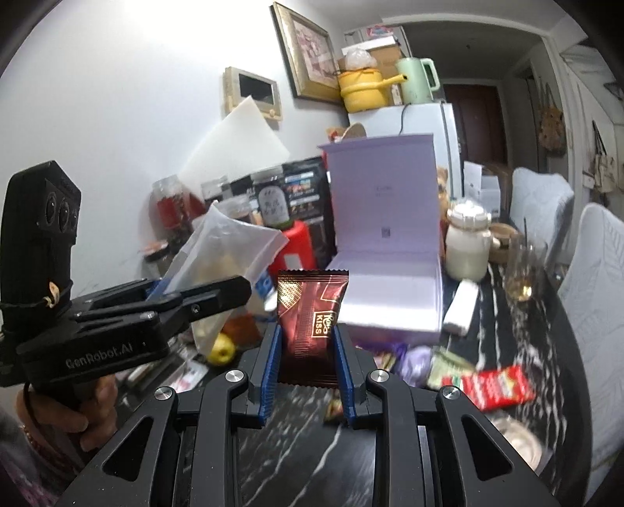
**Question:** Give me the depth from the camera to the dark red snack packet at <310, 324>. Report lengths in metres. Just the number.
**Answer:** 0.121

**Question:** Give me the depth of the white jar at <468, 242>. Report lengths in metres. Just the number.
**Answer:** 0.368

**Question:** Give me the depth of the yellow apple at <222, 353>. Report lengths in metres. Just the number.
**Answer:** 0.341

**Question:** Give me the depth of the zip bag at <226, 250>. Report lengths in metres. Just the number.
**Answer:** 0.150

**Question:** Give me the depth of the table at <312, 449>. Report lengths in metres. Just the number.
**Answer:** 0.215

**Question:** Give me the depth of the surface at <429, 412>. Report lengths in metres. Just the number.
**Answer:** 0.061

